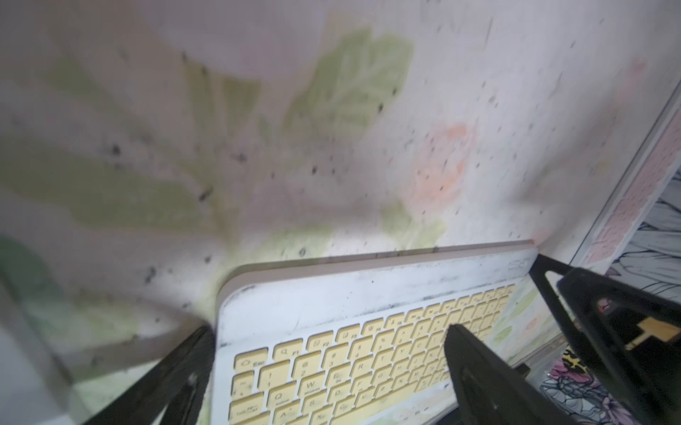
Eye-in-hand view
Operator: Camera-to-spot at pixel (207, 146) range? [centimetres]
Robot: Looks like 7.0 centimeters.
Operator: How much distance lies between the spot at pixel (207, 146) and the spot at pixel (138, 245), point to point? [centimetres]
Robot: About 3.6 centimeters, straight-line.
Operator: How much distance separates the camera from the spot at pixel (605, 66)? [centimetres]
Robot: I'd say 14.5 centimeters.
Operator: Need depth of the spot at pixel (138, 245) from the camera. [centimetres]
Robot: It's about 7.3 centimeters away.
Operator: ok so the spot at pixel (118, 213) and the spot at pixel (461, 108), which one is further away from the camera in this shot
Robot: My answer is the spot at pixel (461, 108).
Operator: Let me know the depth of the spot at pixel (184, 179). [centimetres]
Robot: Somewhere near 7.1 centimeters.
